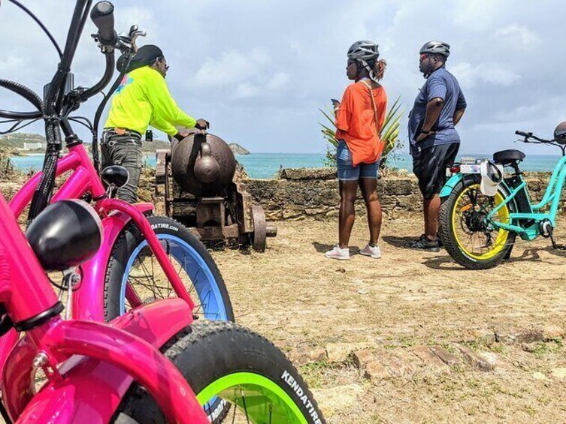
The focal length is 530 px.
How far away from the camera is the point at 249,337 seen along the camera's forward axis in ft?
3.51

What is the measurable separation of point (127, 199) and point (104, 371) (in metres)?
3.51

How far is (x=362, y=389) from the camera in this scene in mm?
2138

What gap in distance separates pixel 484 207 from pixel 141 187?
441 cm

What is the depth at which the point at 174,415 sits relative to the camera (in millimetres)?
837

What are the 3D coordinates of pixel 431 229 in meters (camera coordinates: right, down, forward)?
(1.50, 0.17, 5.26)

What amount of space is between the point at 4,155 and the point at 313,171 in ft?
16.2

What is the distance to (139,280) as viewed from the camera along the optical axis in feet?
9.28

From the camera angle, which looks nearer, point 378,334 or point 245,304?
point 378,334

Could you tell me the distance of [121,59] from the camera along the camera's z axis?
200 cm

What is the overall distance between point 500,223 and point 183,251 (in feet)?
10.2

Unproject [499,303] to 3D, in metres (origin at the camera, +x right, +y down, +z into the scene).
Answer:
(1.37, 0.58, 3.30)

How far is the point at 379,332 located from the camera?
9.10 feet

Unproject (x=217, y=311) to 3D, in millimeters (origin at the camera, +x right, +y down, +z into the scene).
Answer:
(-278, 422, 2243)

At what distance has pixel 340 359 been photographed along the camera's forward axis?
2384mm

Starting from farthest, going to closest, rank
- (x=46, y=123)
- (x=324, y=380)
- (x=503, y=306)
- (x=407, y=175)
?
(x=407, y=175)
(x=503, y=306)
(x=324, y=380)
(x=46, y=123)

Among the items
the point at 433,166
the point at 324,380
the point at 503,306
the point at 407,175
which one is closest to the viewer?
the point at 324,380

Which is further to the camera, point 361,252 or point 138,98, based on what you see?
point 361,252

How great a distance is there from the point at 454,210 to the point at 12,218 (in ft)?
12.7

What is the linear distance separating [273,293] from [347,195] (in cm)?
146

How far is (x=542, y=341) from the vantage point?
2601 mm

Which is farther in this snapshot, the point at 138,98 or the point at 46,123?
the point at 138,98

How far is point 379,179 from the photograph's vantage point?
7434 millimetres
